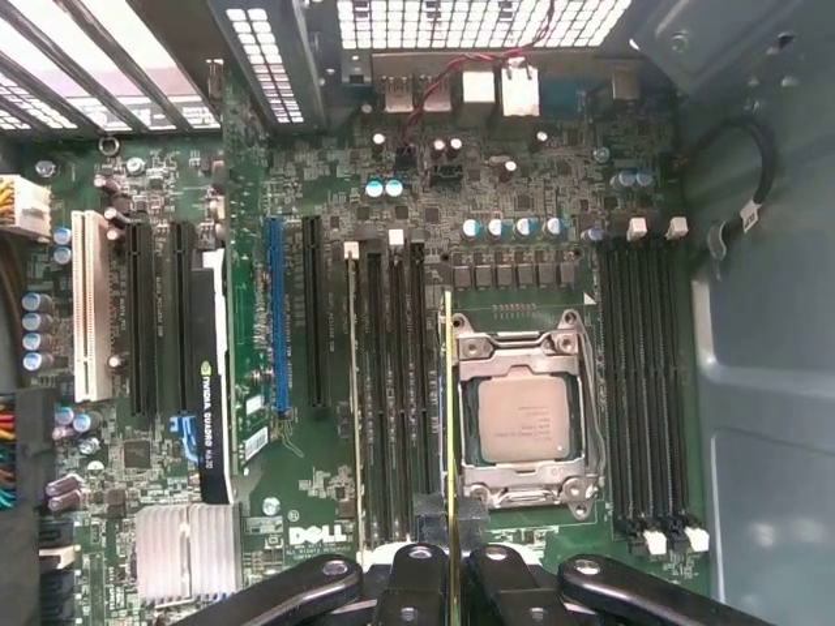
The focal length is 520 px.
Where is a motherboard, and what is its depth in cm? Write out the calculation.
Location: (296, 339)
Endpoints: (27, 359), (689, 319)
Size in the image = √((689 - 27)² + (359 - 319)²) = 663 px
Real size ≈ 31.5 cm
Distance from the camera = focal length × real size / size in the image = 520 × 31.5 / 663 = 24.7 cm
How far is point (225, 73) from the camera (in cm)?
18.2
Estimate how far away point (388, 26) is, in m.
0.203
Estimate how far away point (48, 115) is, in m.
0.220
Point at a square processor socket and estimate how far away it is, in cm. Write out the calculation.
Location: (523, 404)
Endpoints: (520, 366), (526, 460)
Size in the image = √((526 - 520)² + (460 - 366)²) = 94 px
Real size ≈ 4.4 cm
Distance from the camera = focal length × real size / size in the image = 520 × 4.4 / 94 = 24.3 cm
